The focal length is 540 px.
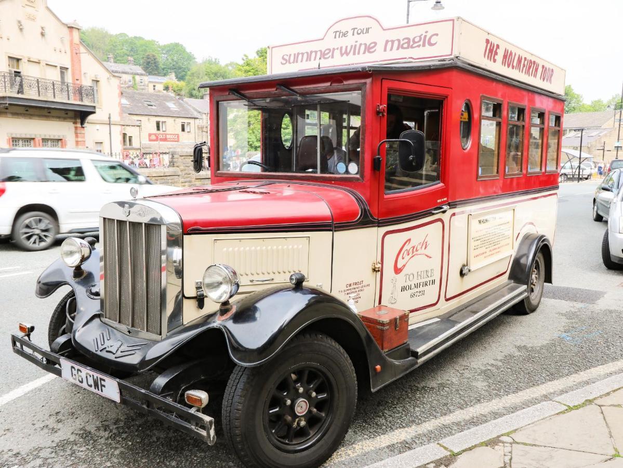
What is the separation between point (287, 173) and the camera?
434 cm

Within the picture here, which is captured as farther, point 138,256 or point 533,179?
point 533,179

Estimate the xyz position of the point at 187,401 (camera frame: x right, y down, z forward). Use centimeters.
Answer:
(-63, 85, 273)

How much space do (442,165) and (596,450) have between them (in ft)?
7.91

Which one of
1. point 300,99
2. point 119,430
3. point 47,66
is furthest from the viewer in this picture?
point 47,66

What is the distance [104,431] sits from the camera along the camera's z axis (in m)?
3.48

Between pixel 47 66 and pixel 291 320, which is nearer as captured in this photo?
pixel 291 320

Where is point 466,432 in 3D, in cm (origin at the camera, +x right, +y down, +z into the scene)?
(98, 125, 340)

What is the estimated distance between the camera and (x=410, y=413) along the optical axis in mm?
3775

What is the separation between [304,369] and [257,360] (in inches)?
17.0

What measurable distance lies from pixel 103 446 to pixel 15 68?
100ft

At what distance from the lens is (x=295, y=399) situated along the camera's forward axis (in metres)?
3.02

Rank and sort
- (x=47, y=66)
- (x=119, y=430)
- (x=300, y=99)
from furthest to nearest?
(x=47, y=66) → (x=300, y=99) → (x=119, y=430)

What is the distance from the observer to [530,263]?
5980 mm

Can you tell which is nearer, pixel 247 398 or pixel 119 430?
pixel 247 398

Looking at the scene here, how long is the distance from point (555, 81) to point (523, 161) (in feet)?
4.78

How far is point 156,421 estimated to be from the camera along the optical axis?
3.60 m

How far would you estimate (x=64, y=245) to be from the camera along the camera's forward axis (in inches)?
153

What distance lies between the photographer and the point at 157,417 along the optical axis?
2785 mm

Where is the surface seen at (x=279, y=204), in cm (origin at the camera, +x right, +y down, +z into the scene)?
(-21, -20, 358)

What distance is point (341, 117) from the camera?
3.93 meters

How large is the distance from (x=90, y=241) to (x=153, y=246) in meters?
1.45

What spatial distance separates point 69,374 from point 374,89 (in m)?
2.72
